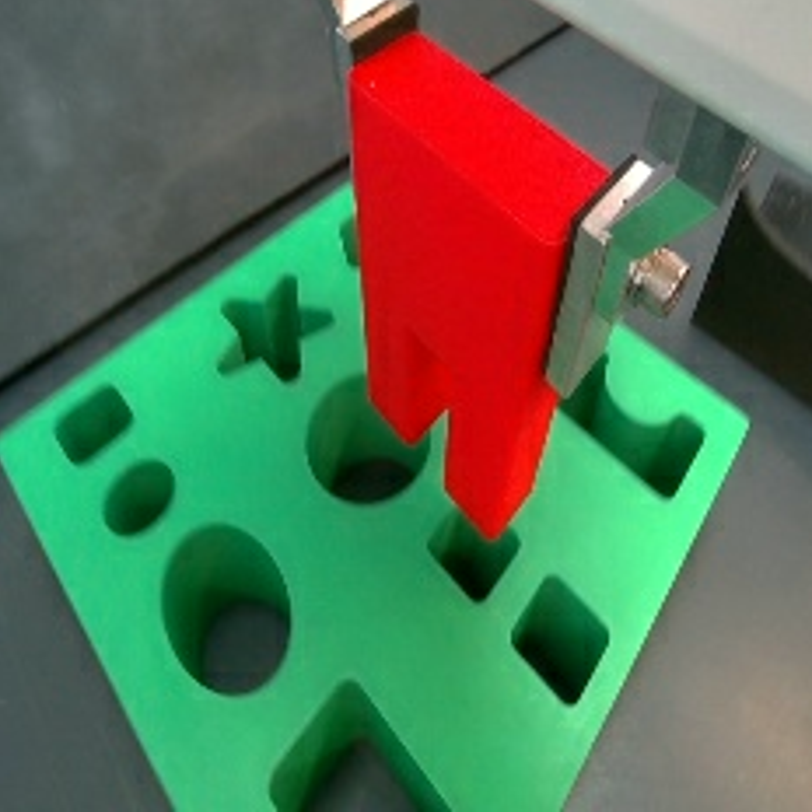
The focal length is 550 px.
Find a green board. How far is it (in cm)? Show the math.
Location: (236, 453)
Edge pixels: (59, 395), (621, 680)
Size in pixels = √((621 - 59)² + (680 - 395)²) = 630 px
True size ≈ 24.2 cm
Distance from the camera = focal length · true size / size in pixels = 550 · 24.2 / 630 = 21.1 cm
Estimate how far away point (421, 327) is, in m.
0.156
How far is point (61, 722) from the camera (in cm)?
21.4
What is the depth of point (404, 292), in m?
0.154
